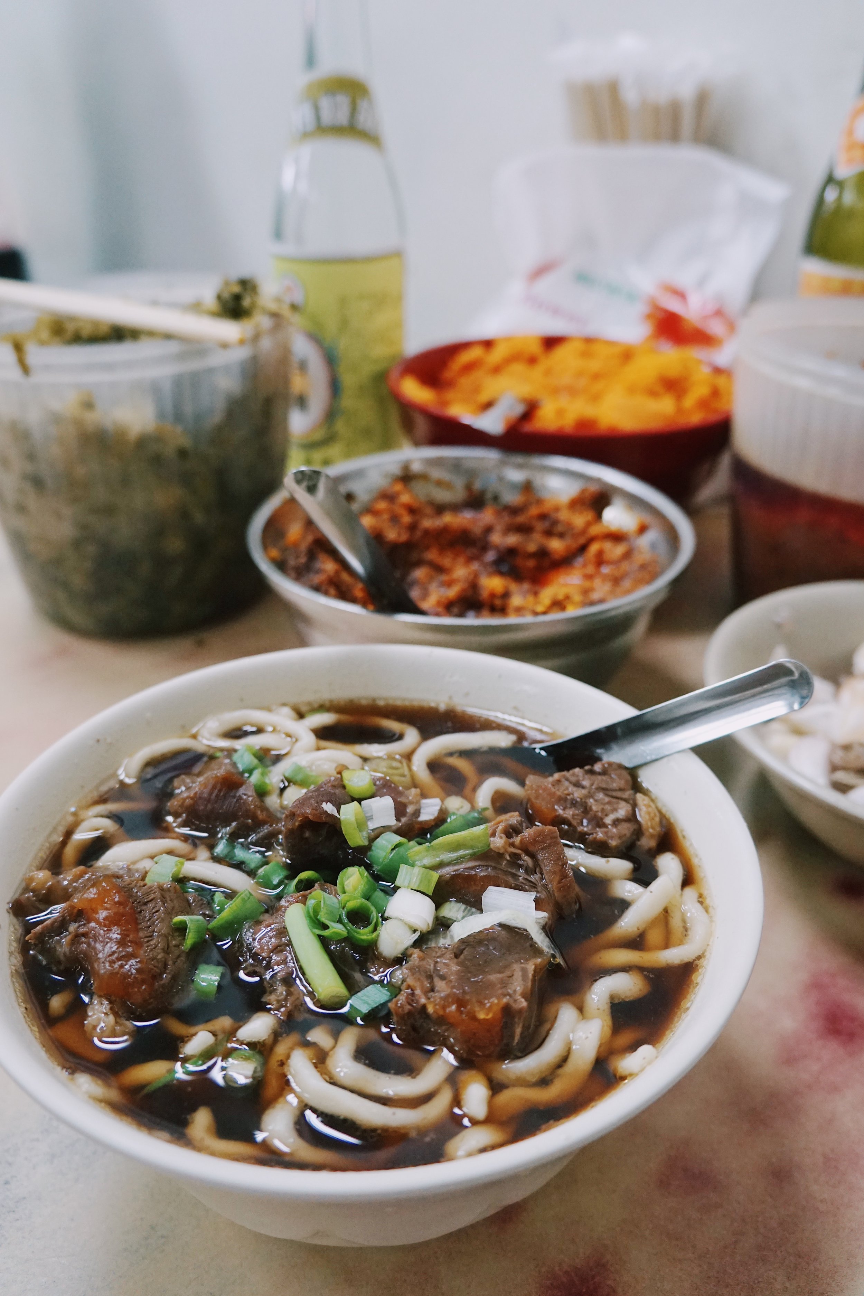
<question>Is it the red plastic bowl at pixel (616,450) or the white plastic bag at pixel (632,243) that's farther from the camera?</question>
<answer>That would be the white plastic bag.</answer>
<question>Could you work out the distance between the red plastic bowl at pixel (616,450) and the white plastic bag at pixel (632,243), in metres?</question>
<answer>Roughly 0.192 m in a straight line.</answer>
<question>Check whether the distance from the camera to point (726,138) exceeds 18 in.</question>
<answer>yes</answer>
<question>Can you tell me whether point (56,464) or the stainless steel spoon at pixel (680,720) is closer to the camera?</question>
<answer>That would be the stainless steel spoon at pixel (680,720).</answer>
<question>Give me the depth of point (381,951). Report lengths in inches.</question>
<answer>I'd say 12.1 in.</answer>
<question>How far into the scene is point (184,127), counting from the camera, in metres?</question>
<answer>Its depth is about 0.887 m.</answer>
